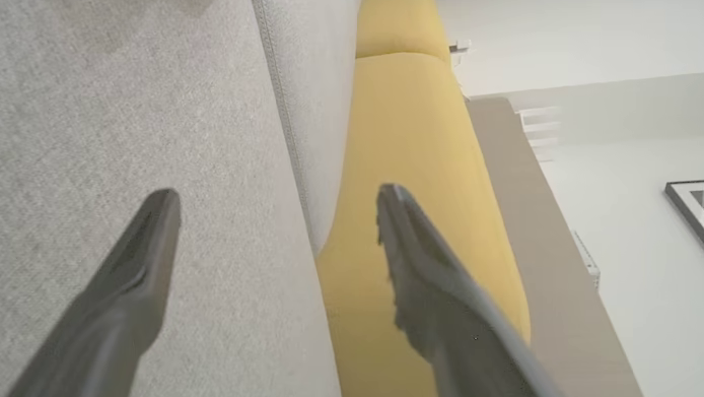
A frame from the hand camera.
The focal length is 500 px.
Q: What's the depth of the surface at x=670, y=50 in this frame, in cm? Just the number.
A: 219.2
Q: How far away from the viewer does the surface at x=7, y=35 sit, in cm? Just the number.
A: 13.3
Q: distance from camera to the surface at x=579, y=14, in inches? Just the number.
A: 104.3
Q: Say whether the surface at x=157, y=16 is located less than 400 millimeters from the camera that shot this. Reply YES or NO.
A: YES
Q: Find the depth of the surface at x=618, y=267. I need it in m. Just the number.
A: 1.668
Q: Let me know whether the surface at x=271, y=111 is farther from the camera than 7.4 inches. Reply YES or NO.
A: YES
